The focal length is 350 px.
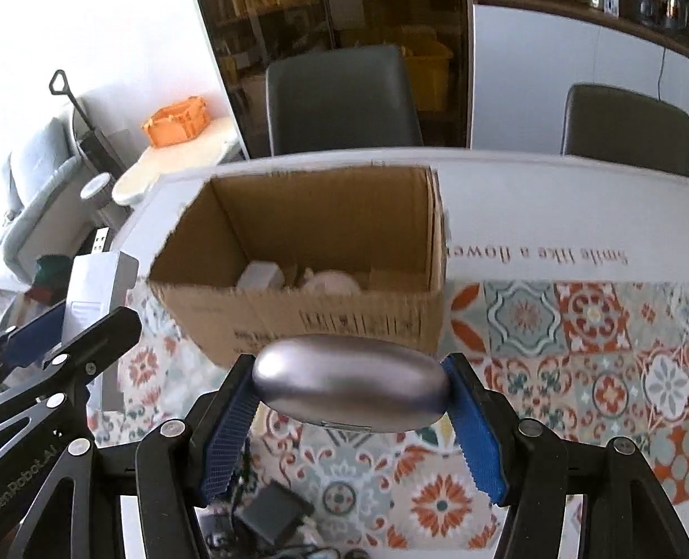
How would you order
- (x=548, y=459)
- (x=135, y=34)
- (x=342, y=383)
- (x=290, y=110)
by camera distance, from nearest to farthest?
(x=548, y=459)
(x=342, y=383)
(x=290, y=110)
(x=135, y=34)

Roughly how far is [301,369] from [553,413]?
0.296m

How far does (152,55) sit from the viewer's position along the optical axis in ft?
4.014

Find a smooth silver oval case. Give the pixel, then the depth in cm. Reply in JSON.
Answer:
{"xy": [351, 388], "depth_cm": 9.4}

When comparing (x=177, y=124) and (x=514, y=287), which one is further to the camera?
(x=177, y=124)

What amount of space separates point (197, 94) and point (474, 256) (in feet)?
5.198

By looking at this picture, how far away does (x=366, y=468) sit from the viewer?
0.914 ft

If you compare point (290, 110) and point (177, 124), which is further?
point (177, 124)

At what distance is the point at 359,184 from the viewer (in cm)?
31.1

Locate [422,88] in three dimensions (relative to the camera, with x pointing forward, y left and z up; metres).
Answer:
(1.034, -0.267, 0.658)

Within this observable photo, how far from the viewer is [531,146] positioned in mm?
929

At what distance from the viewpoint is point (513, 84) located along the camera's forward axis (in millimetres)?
790

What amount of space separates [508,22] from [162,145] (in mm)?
1516

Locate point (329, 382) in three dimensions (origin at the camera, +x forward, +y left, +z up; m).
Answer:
(0.095, 0.004, -0.029)

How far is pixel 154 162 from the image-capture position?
131.7cm

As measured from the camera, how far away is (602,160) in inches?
19.86

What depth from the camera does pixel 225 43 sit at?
3.100 feet

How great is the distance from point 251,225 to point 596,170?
59.5cm
